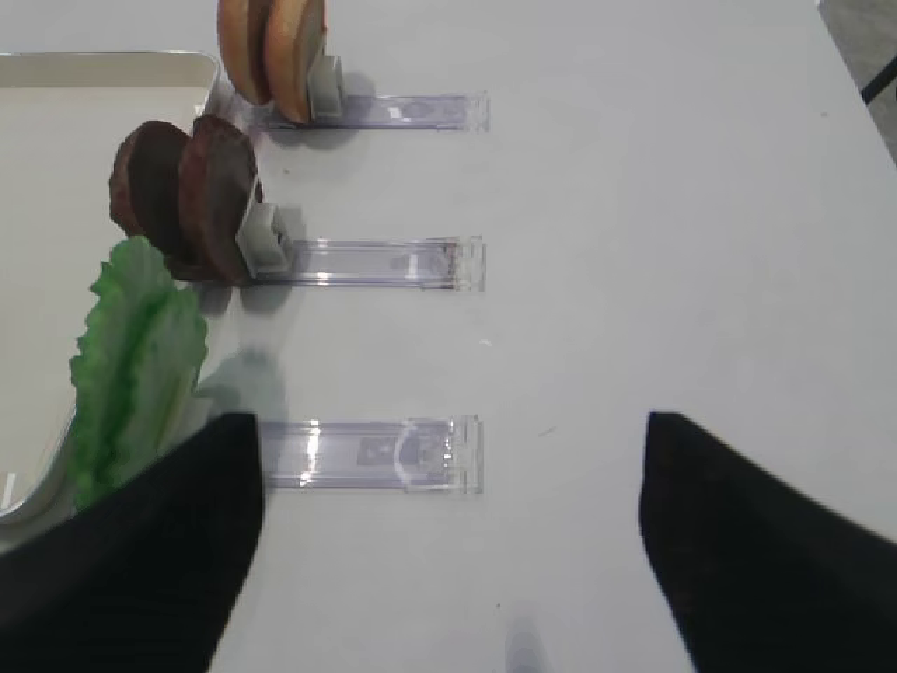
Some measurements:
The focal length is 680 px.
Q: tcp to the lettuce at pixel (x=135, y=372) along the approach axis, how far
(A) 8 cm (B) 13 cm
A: B
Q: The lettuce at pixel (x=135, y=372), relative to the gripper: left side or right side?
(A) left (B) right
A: A
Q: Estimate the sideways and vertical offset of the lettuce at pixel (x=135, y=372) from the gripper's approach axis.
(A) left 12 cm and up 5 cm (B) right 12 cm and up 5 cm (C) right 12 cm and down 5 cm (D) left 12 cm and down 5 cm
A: D
